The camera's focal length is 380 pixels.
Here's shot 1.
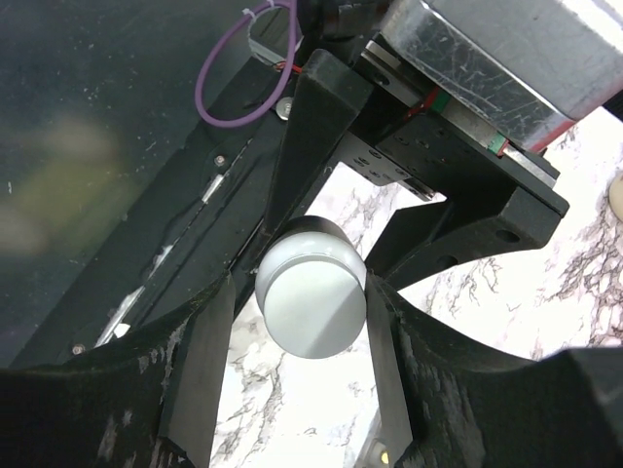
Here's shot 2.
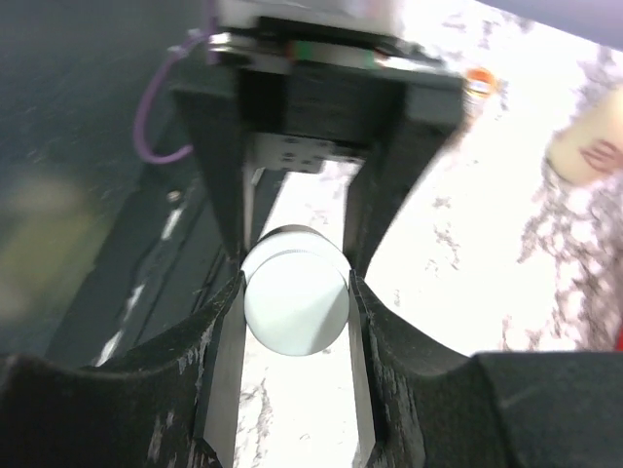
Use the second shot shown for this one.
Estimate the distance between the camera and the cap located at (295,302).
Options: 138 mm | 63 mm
138 mm
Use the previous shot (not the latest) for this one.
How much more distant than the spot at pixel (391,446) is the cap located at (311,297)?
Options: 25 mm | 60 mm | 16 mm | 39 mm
39 mm
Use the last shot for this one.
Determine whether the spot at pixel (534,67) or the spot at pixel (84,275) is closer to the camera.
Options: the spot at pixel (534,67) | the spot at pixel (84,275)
the spot at pixel (84,275)
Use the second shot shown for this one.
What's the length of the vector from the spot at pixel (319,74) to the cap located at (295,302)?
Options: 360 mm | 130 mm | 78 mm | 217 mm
78 mm
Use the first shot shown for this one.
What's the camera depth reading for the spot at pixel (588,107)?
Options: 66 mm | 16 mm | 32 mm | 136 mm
66 mm
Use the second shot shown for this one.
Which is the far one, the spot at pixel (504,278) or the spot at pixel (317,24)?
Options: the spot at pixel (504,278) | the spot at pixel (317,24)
the spot at pixel (504,278)
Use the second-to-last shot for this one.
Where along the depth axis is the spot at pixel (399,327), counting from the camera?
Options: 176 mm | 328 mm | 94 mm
94 mm
